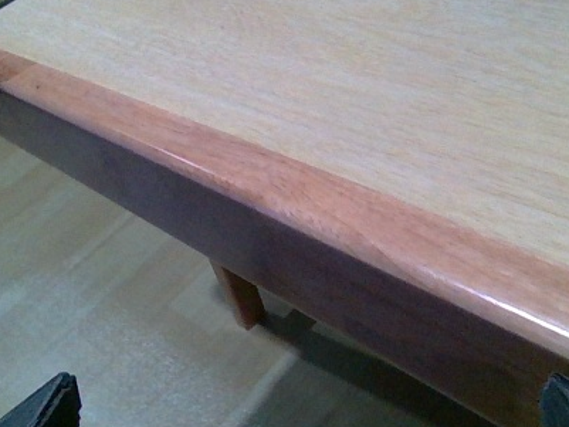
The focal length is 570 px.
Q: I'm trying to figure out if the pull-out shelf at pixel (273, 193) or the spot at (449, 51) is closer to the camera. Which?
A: the pull-out shelf at pixel (273, 193)
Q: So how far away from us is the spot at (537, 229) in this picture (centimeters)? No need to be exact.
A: 16 centimeters
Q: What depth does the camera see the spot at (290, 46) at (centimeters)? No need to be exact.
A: 25 centimeters
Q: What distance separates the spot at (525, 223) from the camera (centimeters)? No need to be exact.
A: 16 centimeters
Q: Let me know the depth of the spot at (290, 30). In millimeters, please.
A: 265 millimeters
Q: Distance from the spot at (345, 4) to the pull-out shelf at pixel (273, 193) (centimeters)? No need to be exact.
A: 15 centimeters
